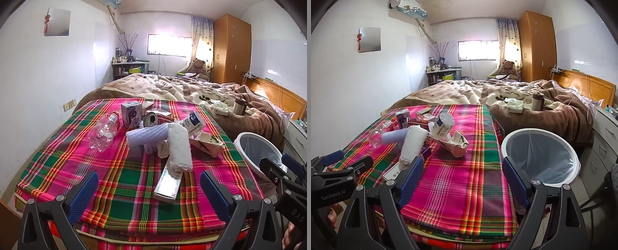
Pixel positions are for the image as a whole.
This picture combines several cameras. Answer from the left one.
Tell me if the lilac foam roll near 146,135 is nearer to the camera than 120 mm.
No.
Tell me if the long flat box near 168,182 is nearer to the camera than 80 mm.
No.
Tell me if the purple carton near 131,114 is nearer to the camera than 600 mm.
Yes.
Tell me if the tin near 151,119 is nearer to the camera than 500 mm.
Yes.
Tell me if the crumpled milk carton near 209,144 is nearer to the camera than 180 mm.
No.
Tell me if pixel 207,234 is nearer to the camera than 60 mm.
No.
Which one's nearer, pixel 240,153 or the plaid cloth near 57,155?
The plaid cloth near 57,155.
